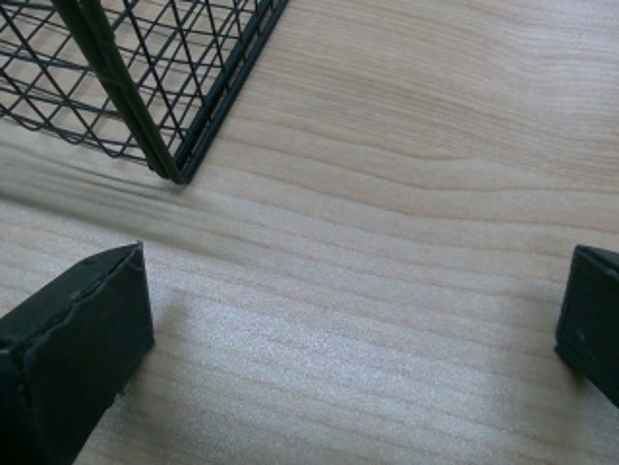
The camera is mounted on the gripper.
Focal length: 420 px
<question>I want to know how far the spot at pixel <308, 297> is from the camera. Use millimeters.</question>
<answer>around 100mm</answer>
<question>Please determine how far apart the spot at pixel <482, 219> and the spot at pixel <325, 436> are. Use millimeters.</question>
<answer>around 65mm</answer>
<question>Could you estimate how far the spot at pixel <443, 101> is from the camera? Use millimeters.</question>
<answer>around 126mm</answer>
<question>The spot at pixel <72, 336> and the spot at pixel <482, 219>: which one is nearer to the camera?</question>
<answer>the spot at pixel <72, 336></answer>
